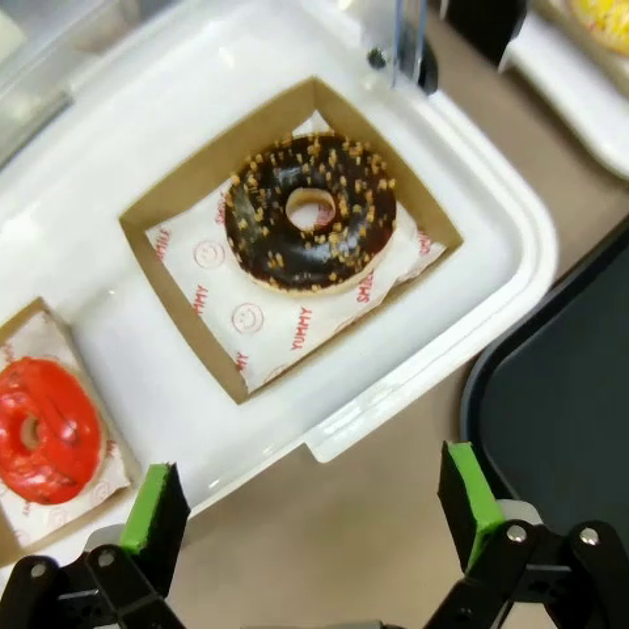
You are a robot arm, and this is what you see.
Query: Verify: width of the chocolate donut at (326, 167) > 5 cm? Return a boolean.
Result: true
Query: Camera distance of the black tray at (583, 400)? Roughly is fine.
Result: Maybe 24 cm.
